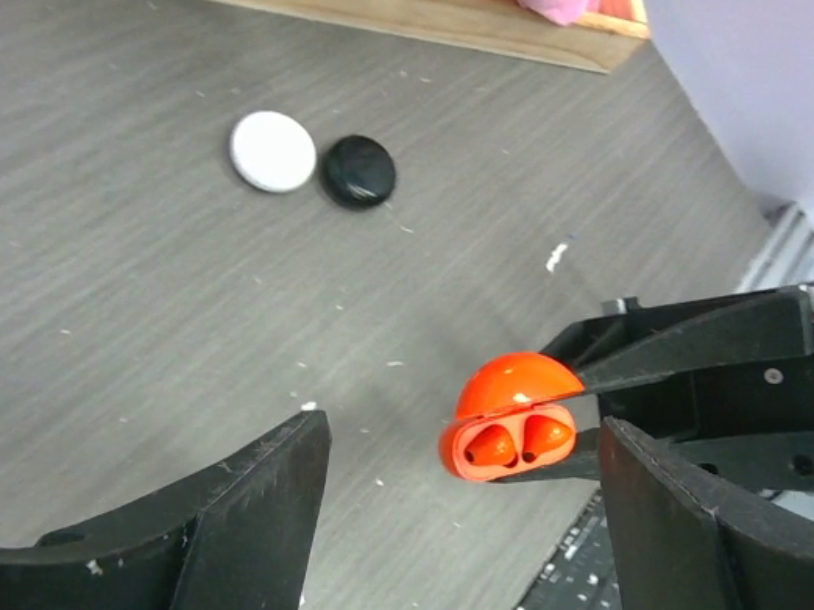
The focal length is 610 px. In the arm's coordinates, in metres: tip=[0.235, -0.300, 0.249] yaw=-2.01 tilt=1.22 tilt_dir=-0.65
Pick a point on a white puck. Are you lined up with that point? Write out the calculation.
White puck: pixel (273, 153)
Where the gripper would land if lowered straight down: (256, 483)
Offset right in the picture ≈ -0.016 m (as if seen from straight overhead; perspective puts the point's pixel right of the landing spot)
Offset up in the picture ≈ 0.192 m
Picture right, in the arm's axes = (cos(yaw), sin(yaw)) = (cos(-2.01), sin(-2.01)) = (-0.425, -0.905)
Picture up, in the arm's axes = (-sin(yaw), cos(yaw)) = (0.905, -0.425)
Move = offset right · picture right + offset up · picture up = -0.016 · (-0.425, -0.905) + 0.192 · (0.905, -0.425) = (0.181, -0.067) m
Target = tip + move = (0.235, -0.300) + (0.181, -0.067) = (0.416, -0.367) m
Length of the move = √(0.181² + (-0.067)²) = 0.193 m
Lined up (within 0.02 m)? 0.193 ≥ 0.02, so no
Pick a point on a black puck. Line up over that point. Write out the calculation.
Black puck: pixel (356, 169)
Where the gripper would land if lowered straight down: (256, 483)
Offset right in the picture ≈ 0.035 m
Offset up in the picture ≈ 0.198 m
Picture right, in the arm's axes = (cos(yaw), sin(yaw)) = (cos(-2.01), sin(-2.01)) = (-0.425, -0.905)
Picture up, in the arm's axes = (-sin(yaw), cos(yaw)) = (0.905, -0.425)
Move = offset right · picture right + offset up · picture up = 0.035 · (-0.425, -0.905) + 0.198 · (0.905, -0.425) = (0.164, -0.116) m
Target = tip + move = (0.235, -0.300) + (0.164, -0.116) = (0.399, -0.416) m
Length of the move = √(0.164² + (-0.116)²) = 0.201 m
Lined up to begin with (within 0.02 m)? 0.201 ≥ 0.02, so no
